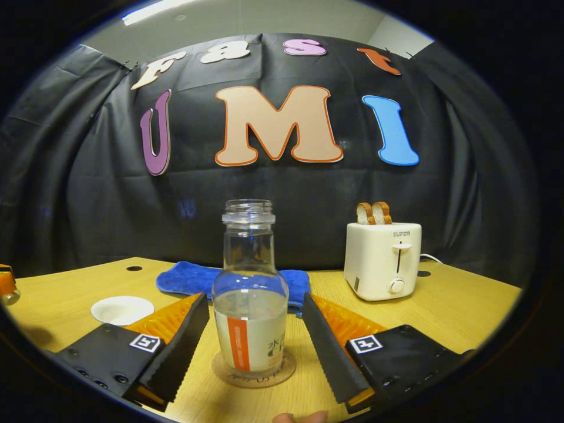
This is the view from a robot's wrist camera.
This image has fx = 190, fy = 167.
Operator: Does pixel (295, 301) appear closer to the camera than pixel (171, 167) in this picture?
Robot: yes
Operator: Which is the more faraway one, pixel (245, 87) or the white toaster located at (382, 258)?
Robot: pixel (245, 87)
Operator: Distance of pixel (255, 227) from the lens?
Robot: roughly 13.2 centimeters
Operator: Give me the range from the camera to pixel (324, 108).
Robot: roughly 50.1 centimeters
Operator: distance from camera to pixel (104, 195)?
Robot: roughly 56.7 centimeters
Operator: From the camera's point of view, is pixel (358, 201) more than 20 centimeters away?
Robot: yes
